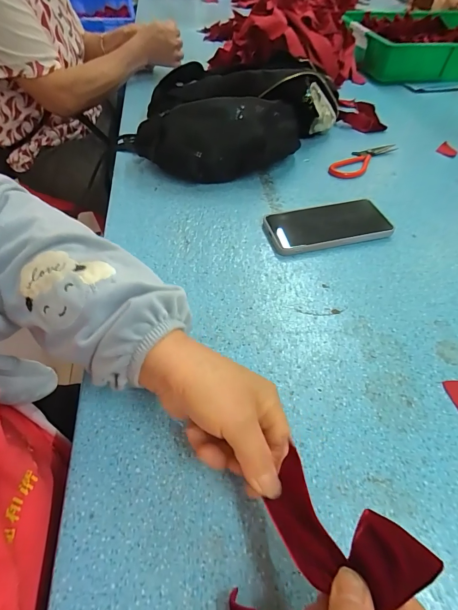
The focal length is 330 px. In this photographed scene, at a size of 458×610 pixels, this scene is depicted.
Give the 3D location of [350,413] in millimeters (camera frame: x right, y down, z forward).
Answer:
(108, 97, 291)

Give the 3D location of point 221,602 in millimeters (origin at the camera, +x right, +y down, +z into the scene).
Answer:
(-5, 194, 212)

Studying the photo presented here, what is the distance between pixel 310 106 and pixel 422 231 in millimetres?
281

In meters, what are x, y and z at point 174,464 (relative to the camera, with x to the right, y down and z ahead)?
(-0.044, 0.128, 0.263)

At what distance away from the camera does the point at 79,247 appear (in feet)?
0.859

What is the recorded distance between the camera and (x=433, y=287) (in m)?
0.386

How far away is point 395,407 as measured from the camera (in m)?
0.295

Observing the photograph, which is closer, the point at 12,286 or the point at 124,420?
the point at 12,286

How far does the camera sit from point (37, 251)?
249 millimetres

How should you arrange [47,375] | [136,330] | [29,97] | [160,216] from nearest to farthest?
[136,330]
[47,375]
[160,216]
[29,97]

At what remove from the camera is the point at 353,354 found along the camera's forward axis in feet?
1.077

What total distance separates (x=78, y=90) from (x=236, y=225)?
495 mm

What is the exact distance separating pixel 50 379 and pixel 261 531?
0.976 ft

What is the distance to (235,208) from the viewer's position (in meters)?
0.478

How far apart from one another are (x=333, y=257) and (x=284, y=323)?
5.03 inches

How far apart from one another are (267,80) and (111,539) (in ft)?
2.039

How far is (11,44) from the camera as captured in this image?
60.0cm

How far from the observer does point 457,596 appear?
0.215 meters

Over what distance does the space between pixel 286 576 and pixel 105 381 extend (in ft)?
0.605

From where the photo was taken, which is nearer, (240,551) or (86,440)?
(240,551)

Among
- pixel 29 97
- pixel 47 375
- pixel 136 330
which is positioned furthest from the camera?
pixel 29 97

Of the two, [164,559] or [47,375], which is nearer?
[164,559]

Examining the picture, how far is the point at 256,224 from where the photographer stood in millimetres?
456
